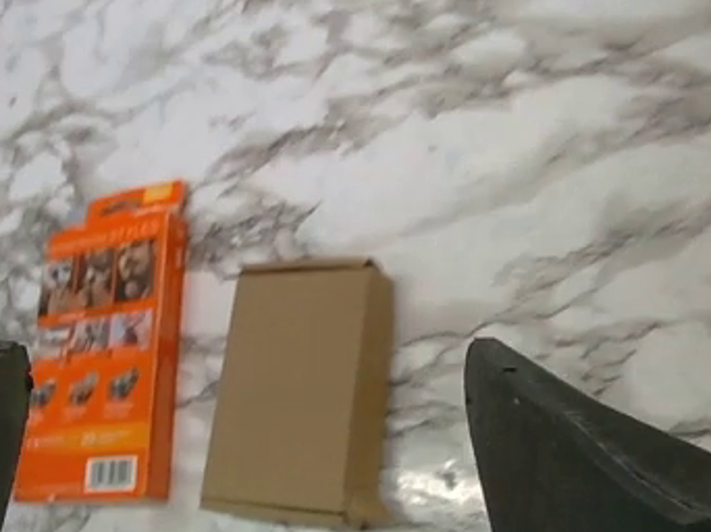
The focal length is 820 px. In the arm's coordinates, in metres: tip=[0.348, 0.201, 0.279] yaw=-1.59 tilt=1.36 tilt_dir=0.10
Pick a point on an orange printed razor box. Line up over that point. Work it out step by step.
Orange printed razor box: pixel (96, 443)
Spot straight below the gripper: (556, 529)
Gap right in the image ≈ -0.243 m
Gap up in the image ≈ 0.061 m
Image right, in the arm's axes = (cos(yaw), sin(yaw)) = (cos(-1.59), sin(-1.59)) = (-0.019, -1.000)
Image up, in the arm's axes = (-sin(yaw), cos(yaw)) = (1.000, -0.019)
Move = gap right × image right + gap up × image up = -0.243 × (-0.019, -1.000) + 0.061 × (1.000, -0.019) = (0.066, 0.242) m
Goal = tip + move = (0.348, 0.201) + (0.066, 0.242) = (0.414, 0.443) m
Length of the move = √(0.066² + 0.242²) = 0.251 m
Already lined up (within 0.02 m)? 0.251 ≥ 0.02, so no
